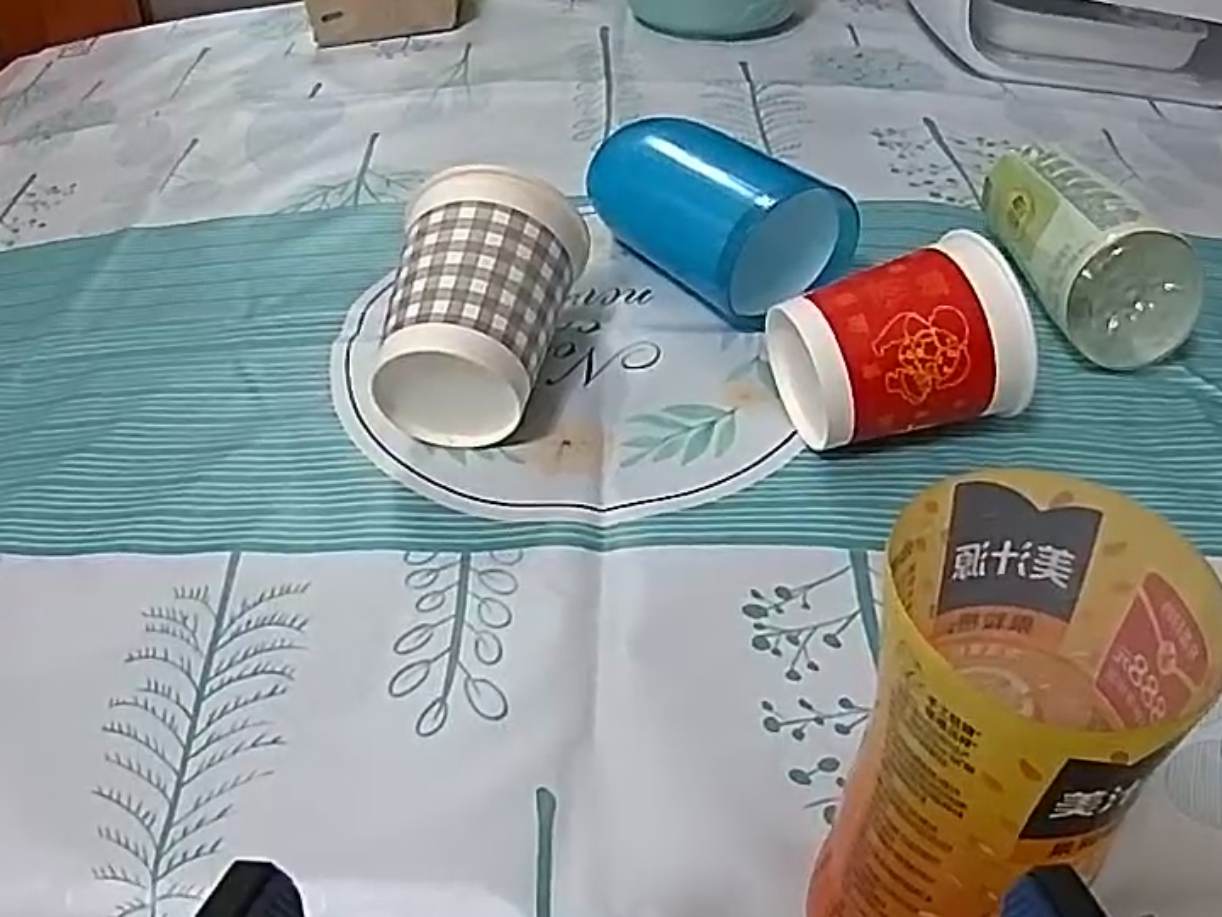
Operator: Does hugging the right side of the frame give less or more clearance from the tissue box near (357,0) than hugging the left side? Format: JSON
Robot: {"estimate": "more"}
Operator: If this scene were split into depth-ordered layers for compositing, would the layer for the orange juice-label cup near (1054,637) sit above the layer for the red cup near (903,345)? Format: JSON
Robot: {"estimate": "yes"}
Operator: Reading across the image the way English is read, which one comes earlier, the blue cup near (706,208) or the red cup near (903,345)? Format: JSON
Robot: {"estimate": "the blue cup"}
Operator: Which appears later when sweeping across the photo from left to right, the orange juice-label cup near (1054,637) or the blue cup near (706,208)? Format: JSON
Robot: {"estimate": "the orange juice-label cup"}
